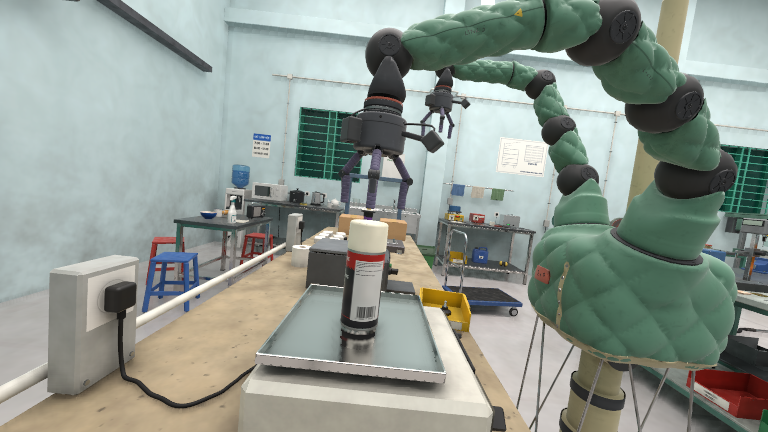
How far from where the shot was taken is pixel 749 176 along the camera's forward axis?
5253 millimetres

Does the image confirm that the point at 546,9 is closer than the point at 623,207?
Yes

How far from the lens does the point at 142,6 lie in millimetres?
3252

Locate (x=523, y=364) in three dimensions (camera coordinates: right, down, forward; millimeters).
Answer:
(1064, 1133, 2235)

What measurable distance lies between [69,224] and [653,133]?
4090 mm

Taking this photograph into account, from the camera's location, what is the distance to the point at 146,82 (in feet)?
11.20

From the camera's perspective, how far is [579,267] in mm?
706

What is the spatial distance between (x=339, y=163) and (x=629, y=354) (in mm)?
4932

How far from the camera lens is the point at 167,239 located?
309.3cm

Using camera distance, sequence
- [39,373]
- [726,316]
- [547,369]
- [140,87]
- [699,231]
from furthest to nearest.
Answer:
1. [140,87]
2. [547,369]
3. [726,316]
4. [699,231]
5. [39,373]

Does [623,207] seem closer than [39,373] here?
No

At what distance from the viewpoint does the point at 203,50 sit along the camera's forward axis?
4344mm

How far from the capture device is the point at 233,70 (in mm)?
4958

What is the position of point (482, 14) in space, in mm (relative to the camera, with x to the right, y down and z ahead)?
(146, -298, 433)

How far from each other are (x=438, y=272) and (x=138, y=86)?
4586 millimetres

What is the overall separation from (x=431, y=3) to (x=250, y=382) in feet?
19.49

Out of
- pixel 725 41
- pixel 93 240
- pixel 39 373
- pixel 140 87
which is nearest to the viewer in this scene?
pixel 39 373

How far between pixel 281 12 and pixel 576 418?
610.3 cm

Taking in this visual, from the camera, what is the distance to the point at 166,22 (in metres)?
3.61

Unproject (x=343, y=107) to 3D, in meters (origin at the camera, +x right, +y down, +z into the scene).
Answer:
(-0.692, -1.854, 5.008)

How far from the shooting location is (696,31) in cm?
491.1

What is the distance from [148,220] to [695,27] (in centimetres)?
885.6
